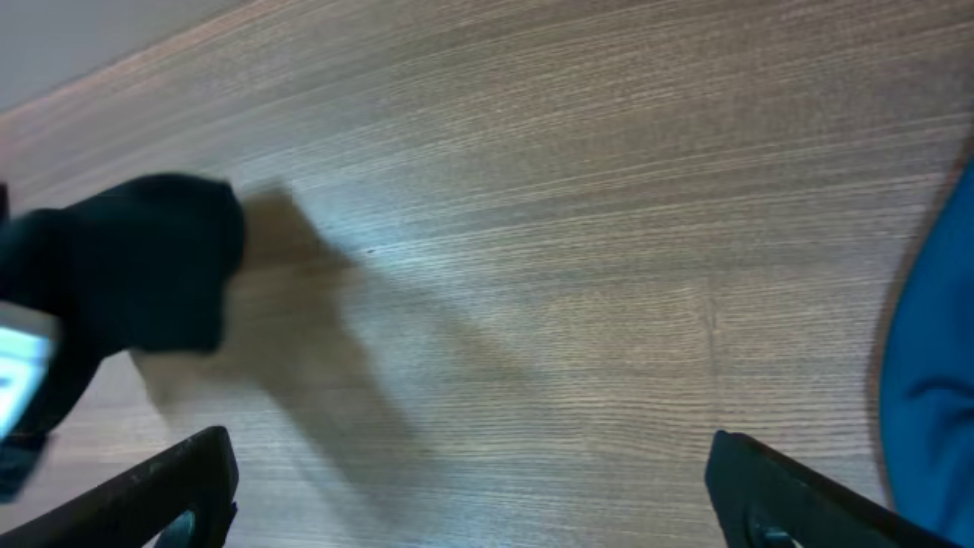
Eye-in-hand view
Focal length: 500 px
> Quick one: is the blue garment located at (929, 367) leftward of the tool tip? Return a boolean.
false
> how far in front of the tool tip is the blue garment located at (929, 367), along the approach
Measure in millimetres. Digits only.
124
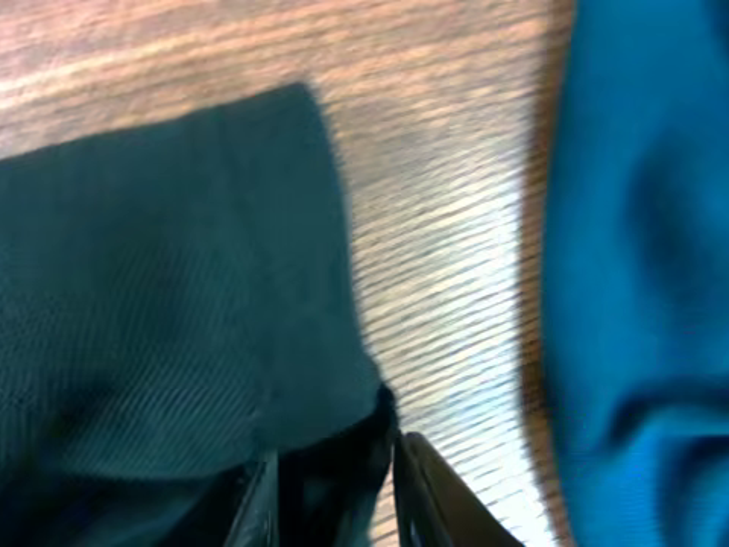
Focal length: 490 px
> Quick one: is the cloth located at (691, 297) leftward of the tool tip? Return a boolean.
false
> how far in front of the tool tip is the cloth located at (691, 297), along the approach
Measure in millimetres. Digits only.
20
